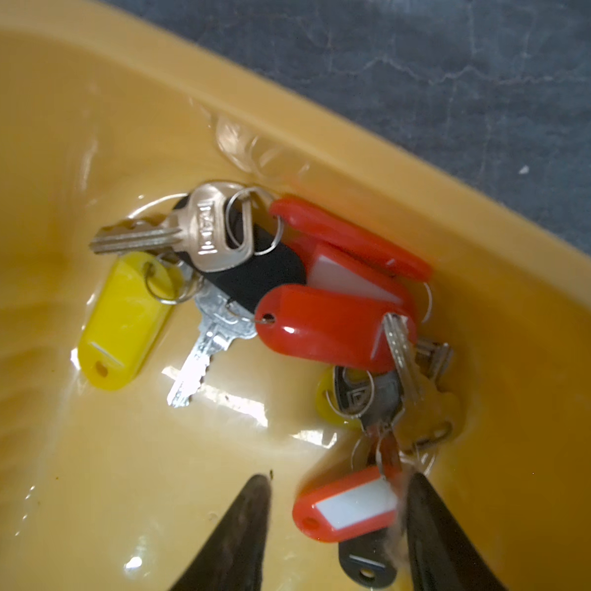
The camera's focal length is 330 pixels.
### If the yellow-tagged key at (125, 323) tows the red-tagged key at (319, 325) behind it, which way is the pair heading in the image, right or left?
left

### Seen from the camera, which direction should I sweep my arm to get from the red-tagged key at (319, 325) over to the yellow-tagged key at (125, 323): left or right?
left

